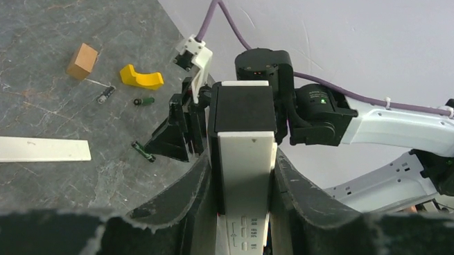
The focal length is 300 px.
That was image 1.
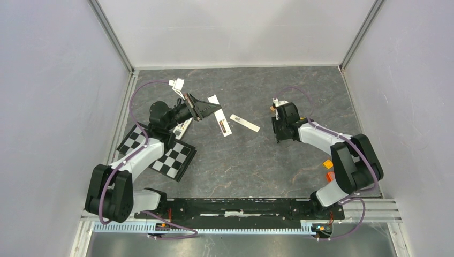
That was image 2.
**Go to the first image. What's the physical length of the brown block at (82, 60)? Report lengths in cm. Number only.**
5.3

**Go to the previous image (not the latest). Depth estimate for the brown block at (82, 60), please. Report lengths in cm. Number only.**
42.7

